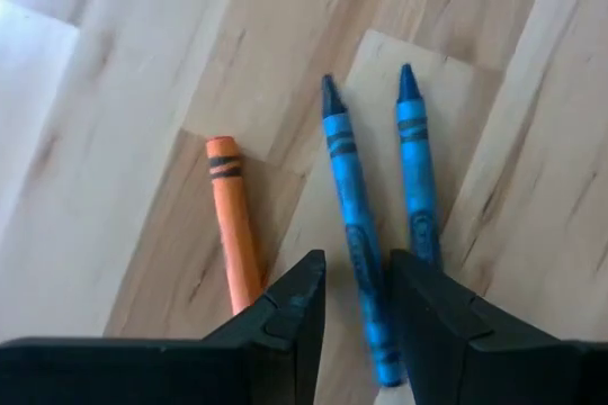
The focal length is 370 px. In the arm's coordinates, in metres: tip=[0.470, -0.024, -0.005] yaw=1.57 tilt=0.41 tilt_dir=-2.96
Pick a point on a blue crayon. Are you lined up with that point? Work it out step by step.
Blue crayon: pixel (363, 242)
Where the gripper would land: (362, 269)
Offset right in the image ~ 0.000 m
Offset up in the image ~ 0.008 m
Image right, in the arm's axes = (cos(yaw), sin(yaw)) = (cos(1.57), sin(1.57)) = (0.001, 1.000)
Image up, in the arm's axes = (-sin(yaw), cos(yaw)) = (-1.000, 0.001)
Move = offset right * image right + offset up * image up = 0.000 * (0.001, 1.000) + 0.008 * (-1.000, 0.001) = (-0.008, 0.000) m
Goal = tip + move = (0.470, -0.024) + (-0.008, 0.000) = (0.462, -0.024) m
Distance to move = sqrt((-0.008)**2 + 0.000**2) = 0.008 m
Lined up (within 0.02 m)? 0.008 < 0.02, so yes
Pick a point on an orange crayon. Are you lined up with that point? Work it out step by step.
Orange crayon: pixel (222, 150)
Where the gripper would land: (362, 269)
Offset right in the image ~ -0.041 m
Offset up in the image ~ 0.035 m
Image right, in the arm's axes = (cos(yaw), sin(yaw)) = (cos(1.57), sin(1.57)) = (0.001, 1.000)
Image up, in the arm's axes = (-sin(yaw), cos(yaw)) = (-1.000, 0.001)
Move = offset right * image right + offset up * image up = -0.041 * (0.001, 1.000) + 0.035 * (-1.000, 0.001) = (-0.035, -0.041) m
Goal = tip + move = (0.470, -0.024) + (-0.035, -0.041) = (0.435, -0.065) m
Distance to move = sqrt((-0.035)**2 + (-0.041)**2) = 0.054 m
Lined up (within 0.02 m)? 0.054 >= 0.02, so no
